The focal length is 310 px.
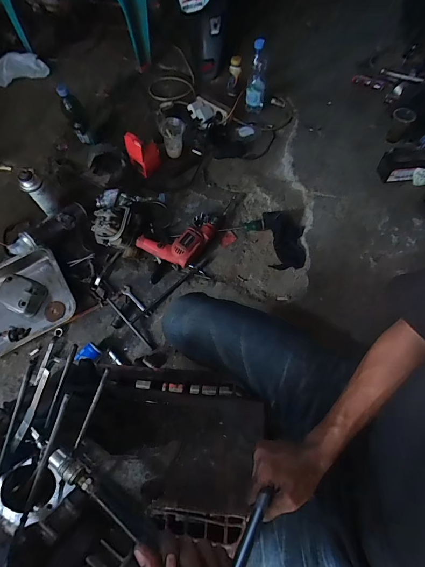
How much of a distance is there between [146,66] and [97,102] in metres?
0.26

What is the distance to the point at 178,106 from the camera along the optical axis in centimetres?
119.9

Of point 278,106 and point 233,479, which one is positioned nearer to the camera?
point 233,479

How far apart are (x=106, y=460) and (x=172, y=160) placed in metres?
0.97

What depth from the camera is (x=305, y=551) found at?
0.49 meters

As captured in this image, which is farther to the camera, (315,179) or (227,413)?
(315,179)

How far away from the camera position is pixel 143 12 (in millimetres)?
1207

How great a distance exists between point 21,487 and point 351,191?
107.9 cm

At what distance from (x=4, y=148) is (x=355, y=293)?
129.5 centimetres

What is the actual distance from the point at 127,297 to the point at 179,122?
62.4 cm

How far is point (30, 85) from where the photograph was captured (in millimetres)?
1296

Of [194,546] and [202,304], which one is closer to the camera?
[194,546]

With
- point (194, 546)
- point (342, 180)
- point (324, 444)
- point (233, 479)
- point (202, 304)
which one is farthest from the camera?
point (342, 180)

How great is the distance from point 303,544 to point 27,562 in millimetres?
398

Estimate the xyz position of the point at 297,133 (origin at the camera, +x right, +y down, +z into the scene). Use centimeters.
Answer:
(30.8, -54.4, 112.9)

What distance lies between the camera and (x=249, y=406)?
1.800 ft

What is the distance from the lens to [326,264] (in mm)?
932

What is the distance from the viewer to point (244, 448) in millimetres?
518

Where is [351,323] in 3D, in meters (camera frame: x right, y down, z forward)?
(0.374, 0.108, 0.842)

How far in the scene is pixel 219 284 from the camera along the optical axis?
3.094 feet

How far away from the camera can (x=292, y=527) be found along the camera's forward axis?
50.1 cm

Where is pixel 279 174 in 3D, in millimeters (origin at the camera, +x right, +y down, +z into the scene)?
(231, -378, 1077)

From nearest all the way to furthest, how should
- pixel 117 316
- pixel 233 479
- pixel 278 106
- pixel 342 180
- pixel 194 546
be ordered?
pixel 194 546
pixel 233 479
pixel 117 316
pixel 342 180
pixel 278 106
